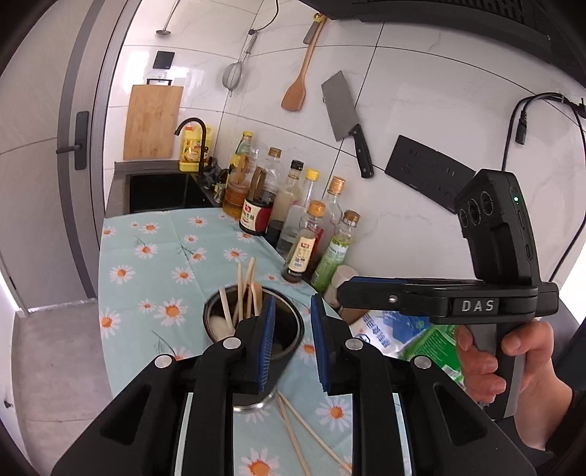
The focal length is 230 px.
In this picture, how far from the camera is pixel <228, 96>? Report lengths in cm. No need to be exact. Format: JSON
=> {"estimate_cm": 91}
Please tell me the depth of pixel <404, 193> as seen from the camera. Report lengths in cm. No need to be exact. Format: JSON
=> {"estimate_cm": 40}
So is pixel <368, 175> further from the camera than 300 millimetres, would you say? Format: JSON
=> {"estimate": true}
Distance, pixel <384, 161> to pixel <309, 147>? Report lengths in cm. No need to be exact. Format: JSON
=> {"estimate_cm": 23}
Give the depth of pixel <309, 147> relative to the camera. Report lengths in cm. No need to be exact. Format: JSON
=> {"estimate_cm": 57}
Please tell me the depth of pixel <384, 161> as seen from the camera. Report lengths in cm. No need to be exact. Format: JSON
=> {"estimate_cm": 42}
